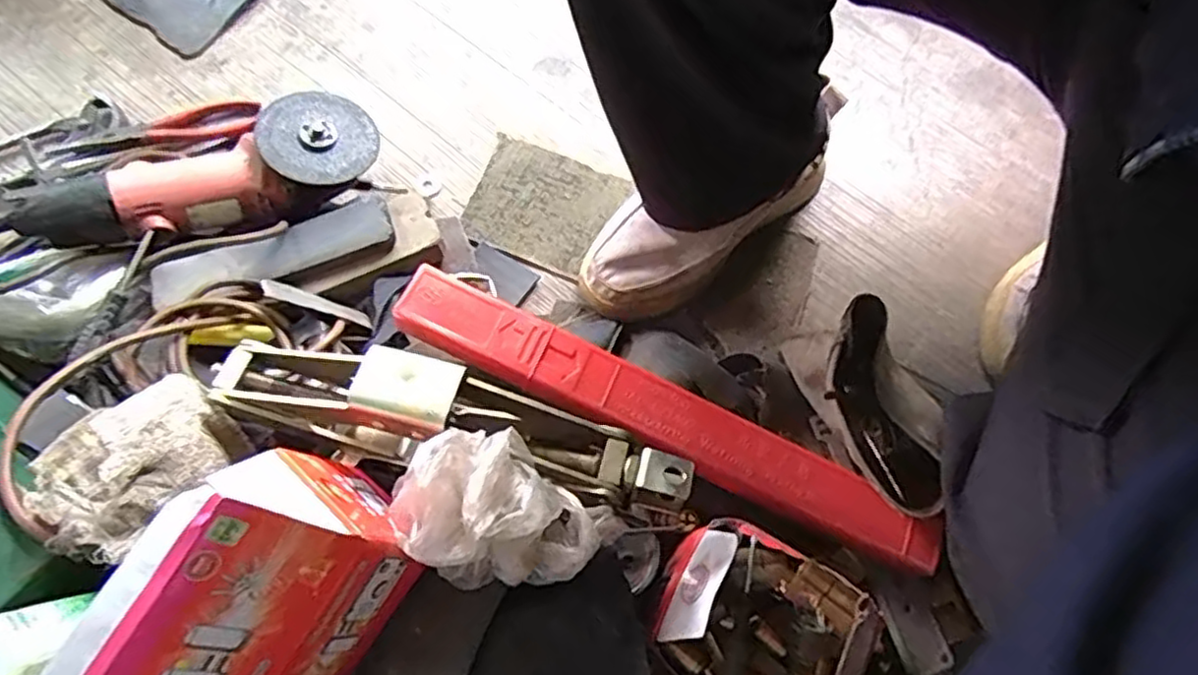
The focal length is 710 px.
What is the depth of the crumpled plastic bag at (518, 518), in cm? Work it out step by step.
Edge pixels: (392, 520), (618, 520)
Actual size ≈ 13.0 cm
Size in pixels = 618 - 392 = 226 px
Depth = focal length × actual size / size in pixels = 710 × 13.0 / 226 = 40.8 cm
